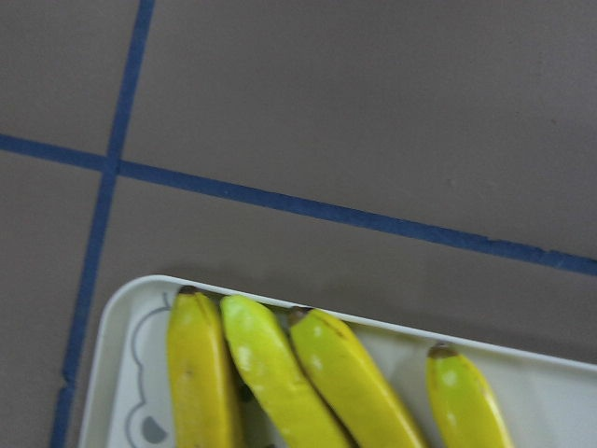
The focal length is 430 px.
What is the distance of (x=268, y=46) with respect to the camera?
0.271 metres

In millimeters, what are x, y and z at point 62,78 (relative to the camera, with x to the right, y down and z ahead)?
(-152, -95, 278)

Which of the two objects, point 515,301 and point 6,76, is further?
point 6,76

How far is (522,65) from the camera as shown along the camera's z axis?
10.28 inches

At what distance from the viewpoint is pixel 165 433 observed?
26.2cm

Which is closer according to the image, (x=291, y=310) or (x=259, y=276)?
(x=291, y=310)

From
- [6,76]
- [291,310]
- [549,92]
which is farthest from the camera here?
[6,76]

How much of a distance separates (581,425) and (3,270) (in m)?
0.361

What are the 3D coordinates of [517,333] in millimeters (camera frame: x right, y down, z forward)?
(128, 63, 253)

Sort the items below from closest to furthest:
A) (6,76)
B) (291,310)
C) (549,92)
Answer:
(291,310) → (549,92) → (6,76)

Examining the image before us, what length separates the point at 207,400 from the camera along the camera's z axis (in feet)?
0.741

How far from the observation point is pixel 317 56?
26.9 cm

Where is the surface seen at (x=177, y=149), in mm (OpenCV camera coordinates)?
(-76, -48, 271)

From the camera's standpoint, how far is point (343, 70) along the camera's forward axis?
26.7 cm

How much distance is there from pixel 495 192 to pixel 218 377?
0.624ft

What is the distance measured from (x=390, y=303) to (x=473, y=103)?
131mm

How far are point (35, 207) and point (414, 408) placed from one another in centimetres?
26.4

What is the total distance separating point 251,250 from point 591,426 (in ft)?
0.727

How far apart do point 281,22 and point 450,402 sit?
0.239 meters

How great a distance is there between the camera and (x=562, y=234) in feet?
0.835

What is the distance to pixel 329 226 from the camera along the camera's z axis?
10.36 inches

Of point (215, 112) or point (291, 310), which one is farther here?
point (215, 112)

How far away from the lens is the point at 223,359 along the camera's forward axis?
9.10 inches
